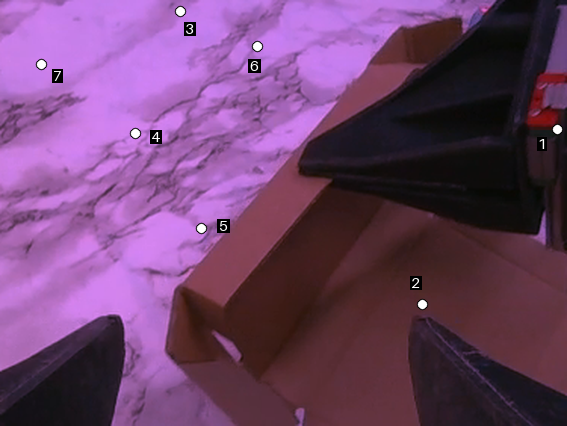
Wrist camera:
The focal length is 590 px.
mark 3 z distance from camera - 441 mm.
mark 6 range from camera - 427 mm.
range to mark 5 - 320 mm.
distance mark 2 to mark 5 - 123 mm.
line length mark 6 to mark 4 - 121 mm.
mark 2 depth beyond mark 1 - 135 mm.
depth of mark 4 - 358 mm.
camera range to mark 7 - 385 mm.
